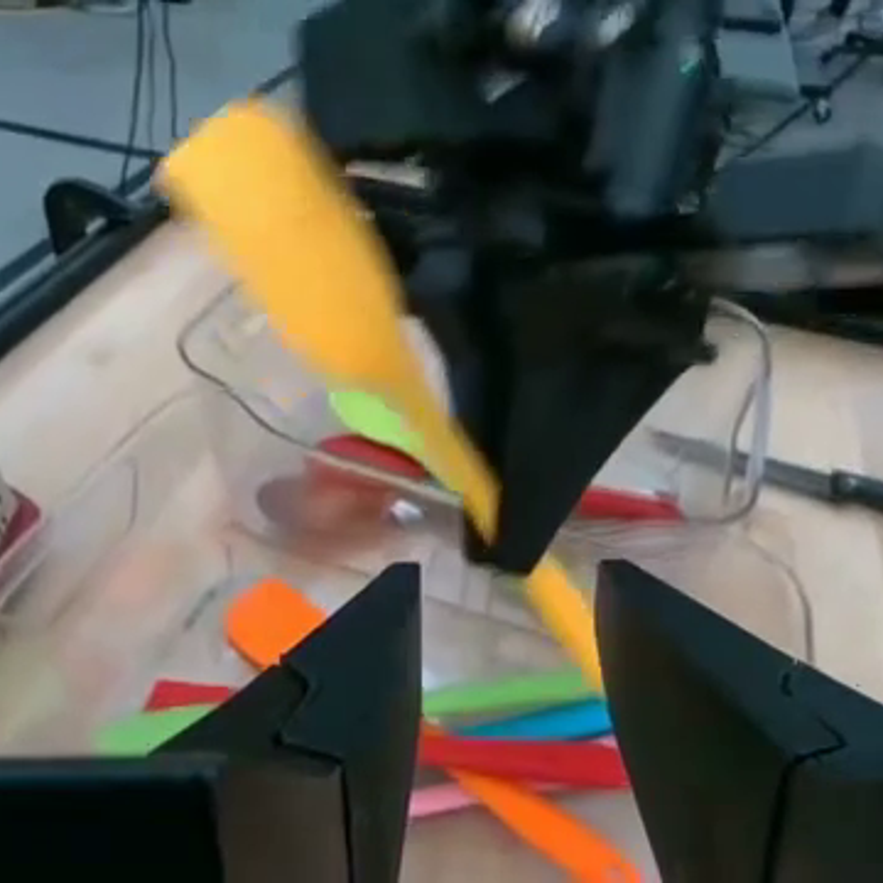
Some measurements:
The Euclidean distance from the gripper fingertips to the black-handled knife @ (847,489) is 41.7 centimeters.
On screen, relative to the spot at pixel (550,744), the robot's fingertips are higher.
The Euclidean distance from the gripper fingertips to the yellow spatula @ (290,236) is 7.9 centimeters.
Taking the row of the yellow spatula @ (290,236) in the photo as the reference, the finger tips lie below it.
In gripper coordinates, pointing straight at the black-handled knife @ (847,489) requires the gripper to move down.
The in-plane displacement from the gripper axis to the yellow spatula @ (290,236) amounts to 3.6 centimeters left and 4.2 centimeters up.
